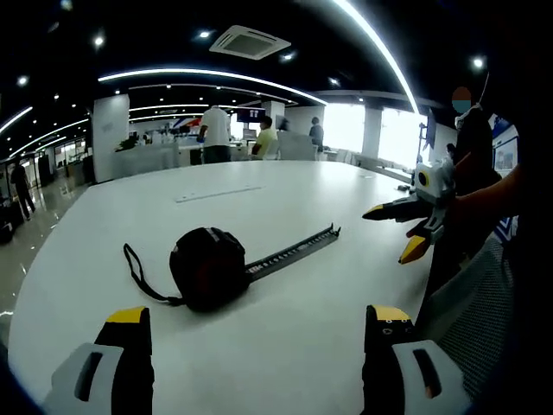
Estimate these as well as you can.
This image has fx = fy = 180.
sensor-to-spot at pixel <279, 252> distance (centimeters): 29.2
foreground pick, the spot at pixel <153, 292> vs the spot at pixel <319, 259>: spot at pixel <153, 292>
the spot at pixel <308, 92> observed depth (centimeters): 470.0
